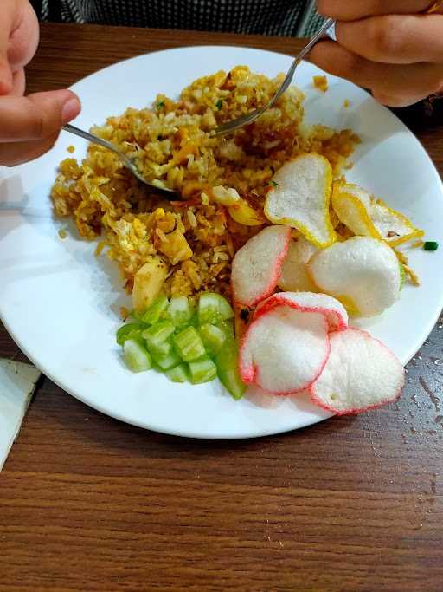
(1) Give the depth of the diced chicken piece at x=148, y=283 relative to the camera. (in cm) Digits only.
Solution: 44.3
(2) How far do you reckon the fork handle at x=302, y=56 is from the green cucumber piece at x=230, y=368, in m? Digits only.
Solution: 0.187
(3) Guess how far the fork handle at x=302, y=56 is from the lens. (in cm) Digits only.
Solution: 46.8
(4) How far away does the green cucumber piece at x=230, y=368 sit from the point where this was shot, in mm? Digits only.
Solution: 431
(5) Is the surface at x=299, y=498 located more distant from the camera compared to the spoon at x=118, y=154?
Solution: nope
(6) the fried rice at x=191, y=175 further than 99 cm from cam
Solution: nope
